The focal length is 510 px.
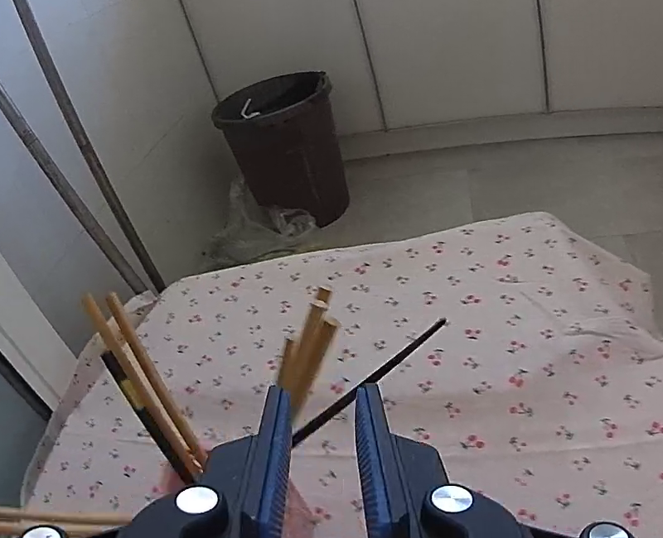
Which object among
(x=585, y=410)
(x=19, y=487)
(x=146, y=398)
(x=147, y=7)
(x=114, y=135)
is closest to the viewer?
(x=146, y=398)

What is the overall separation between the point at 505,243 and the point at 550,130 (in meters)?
0.77

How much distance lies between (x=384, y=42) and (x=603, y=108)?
1.806 ft

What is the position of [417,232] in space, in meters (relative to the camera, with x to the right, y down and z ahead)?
(0.173, -0.073, 1.021)

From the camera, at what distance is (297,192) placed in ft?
3.41

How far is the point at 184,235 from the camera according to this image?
3.390 feet

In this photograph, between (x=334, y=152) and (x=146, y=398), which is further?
(x=334, y=152)

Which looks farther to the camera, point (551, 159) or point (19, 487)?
point (551, 159)

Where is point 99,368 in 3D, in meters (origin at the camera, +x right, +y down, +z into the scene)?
(-0.271, 0.116, 0.546)

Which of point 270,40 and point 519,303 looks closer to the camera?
point 519,303

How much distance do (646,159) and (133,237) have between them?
1.11 m

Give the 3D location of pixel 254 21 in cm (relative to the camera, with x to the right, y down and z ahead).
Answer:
(-17.4, -56.9, 106.9)

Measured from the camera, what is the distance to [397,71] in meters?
1.10

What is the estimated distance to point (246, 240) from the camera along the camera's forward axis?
1.07m

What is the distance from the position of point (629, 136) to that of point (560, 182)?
0.29 metres

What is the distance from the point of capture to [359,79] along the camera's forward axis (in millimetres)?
1131

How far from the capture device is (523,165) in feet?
3.67

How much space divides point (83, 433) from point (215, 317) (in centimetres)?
19.5

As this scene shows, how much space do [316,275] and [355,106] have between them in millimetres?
739

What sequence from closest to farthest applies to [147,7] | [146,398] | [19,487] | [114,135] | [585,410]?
1. [146,398]
2. [585,410]
3. [19,487]
4. [114,135]
5. [147,7]

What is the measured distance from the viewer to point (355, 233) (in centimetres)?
107.2

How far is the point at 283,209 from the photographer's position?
1047mm

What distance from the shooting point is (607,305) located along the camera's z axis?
1.363ft
